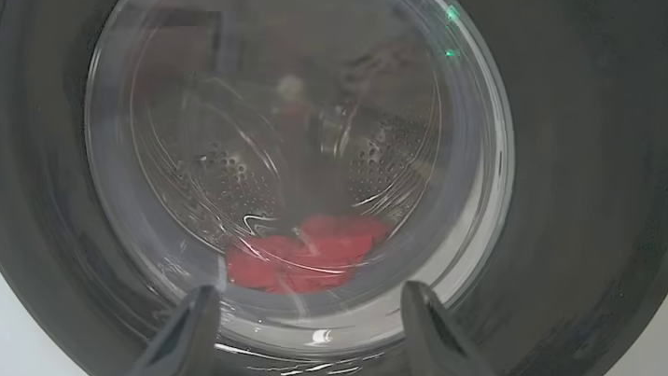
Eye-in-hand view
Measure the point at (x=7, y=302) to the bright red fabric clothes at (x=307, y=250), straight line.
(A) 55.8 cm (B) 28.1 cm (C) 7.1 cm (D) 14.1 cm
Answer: B
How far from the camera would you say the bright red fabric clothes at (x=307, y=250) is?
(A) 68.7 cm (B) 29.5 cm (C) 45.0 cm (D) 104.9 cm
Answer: C
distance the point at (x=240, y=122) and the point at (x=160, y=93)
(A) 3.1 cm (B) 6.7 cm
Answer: B
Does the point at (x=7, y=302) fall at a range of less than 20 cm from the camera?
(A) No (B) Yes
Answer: A
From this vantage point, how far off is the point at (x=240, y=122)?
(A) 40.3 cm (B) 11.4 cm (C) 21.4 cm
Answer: A
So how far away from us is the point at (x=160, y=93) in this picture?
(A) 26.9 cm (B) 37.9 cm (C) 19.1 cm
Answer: B
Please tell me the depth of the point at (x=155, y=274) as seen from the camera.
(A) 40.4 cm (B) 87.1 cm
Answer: A
